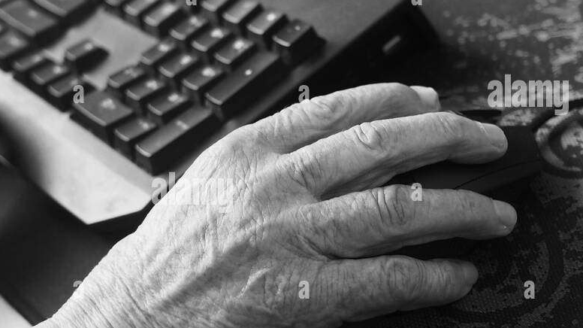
Tell me the distance from the camera to the keyboard key at (x=175, y=139). -> about 42.5cm
